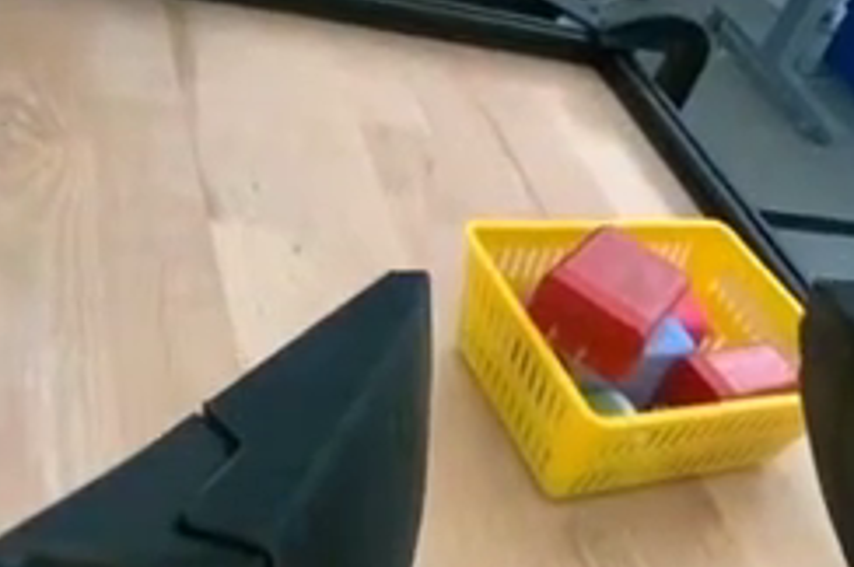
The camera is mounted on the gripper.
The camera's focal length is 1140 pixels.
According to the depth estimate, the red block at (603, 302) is 0.426 m from the camera.
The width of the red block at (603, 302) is 0.043 m.
